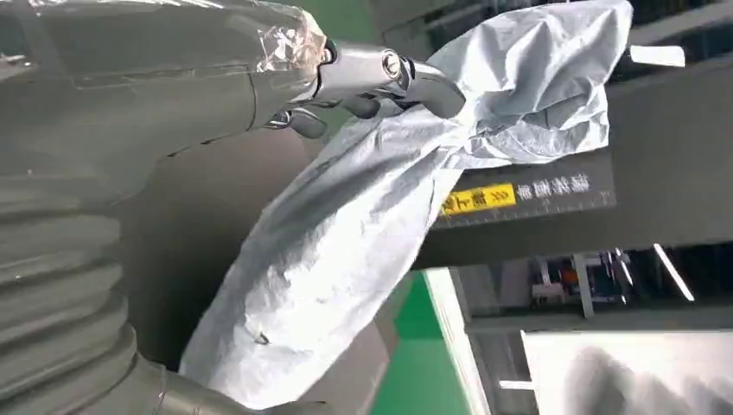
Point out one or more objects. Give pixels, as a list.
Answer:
- parcel (363, 225)

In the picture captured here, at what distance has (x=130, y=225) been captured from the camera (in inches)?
8.97

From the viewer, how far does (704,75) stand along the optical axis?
0.275 meters
